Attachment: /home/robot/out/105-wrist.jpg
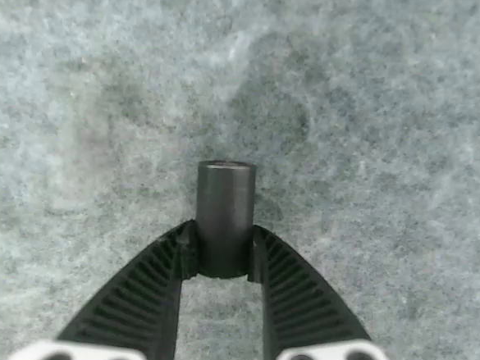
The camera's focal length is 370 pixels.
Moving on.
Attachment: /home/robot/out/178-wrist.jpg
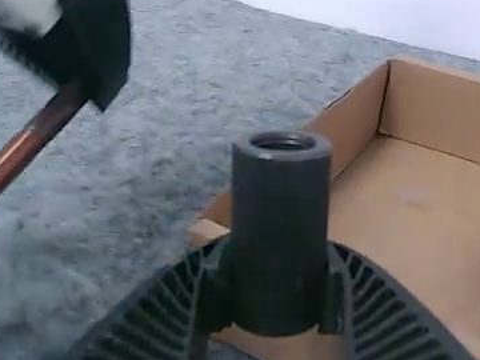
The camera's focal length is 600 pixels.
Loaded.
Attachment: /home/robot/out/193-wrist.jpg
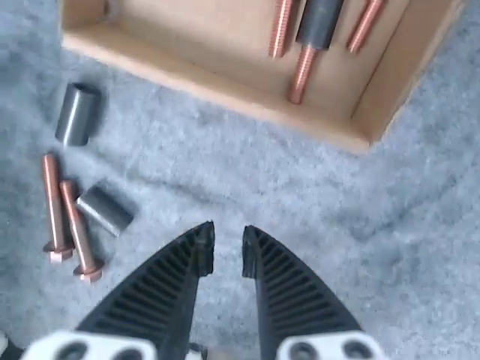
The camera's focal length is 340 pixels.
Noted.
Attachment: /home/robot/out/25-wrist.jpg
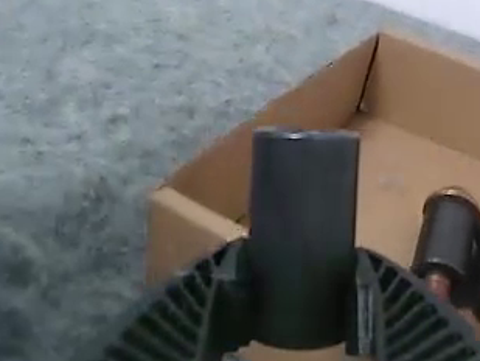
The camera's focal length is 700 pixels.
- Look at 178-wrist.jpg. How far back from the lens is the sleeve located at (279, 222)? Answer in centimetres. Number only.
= 10.9
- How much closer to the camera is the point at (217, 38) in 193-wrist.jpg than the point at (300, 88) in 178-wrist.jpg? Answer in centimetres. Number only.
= 15.4
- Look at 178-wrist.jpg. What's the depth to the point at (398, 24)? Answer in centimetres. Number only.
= 41.3
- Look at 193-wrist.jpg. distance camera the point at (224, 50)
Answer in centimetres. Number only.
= 18.9
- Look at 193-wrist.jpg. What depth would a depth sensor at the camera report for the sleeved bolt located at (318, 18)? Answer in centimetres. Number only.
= 16.9
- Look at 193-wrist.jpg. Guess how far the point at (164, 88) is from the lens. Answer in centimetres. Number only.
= 19.8
